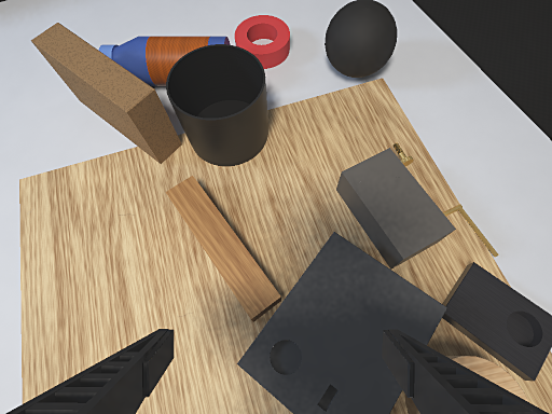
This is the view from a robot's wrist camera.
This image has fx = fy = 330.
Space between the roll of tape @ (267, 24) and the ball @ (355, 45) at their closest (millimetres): 39 millimeters
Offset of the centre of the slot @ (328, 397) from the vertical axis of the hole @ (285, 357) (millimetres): 33 millimeters
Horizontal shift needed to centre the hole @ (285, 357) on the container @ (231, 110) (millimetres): 203 millimeters
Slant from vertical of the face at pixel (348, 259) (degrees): 90°
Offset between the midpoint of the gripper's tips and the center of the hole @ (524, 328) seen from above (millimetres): 170 millimeters
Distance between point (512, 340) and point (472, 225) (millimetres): 87 millimeters
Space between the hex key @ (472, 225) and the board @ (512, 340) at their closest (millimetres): 19 millimeters
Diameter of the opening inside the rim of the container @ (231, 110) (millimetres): 74 millimeters
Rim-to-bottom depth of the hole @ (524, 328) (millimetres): 9 millimeters
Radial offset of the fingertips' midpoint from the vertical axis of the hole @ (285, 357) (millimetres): 6 millimeters
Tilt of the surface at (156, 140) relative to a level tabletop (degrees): 90°
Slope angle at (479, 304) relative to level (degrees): 0°
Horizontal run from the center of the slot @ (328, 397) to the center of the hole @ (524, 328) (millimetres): 147 millimeters
